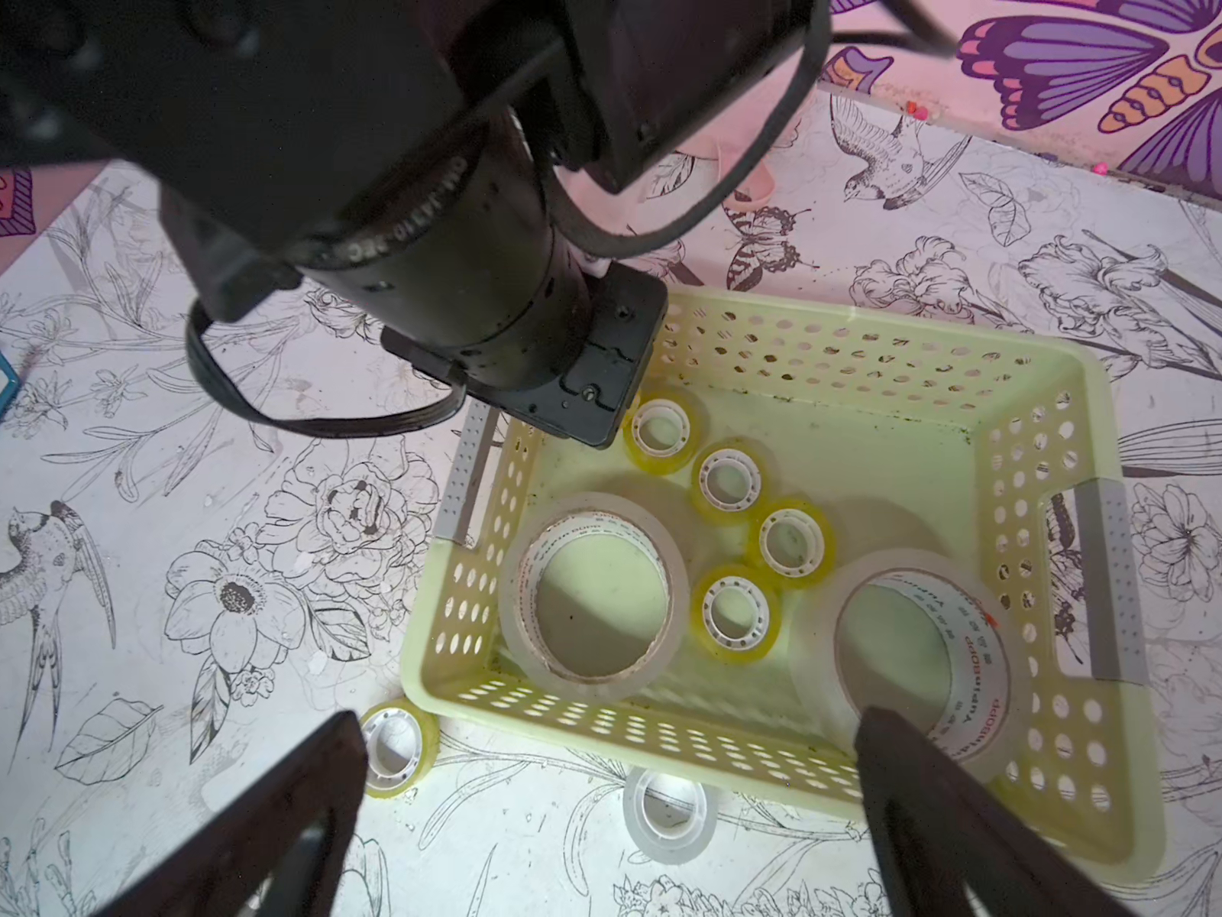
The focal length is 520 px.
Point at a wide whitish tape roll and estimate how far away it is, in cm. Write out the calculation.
Pixel: (669, 832)
Edge pixels: (623, 808), (713, 831)
Size in the image = √((713 − 623)² + (831 − 808)²) = 93 px
Actual size ≈ 4.4 cm
Depth = focal length × actual size ÷ size in the image = 520 × 4.4 ÷ 93 = 24.6 cm
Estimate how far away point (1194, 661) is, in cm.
27.9
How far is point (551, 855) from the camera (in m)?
0.265
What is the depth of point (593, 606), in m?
0.301
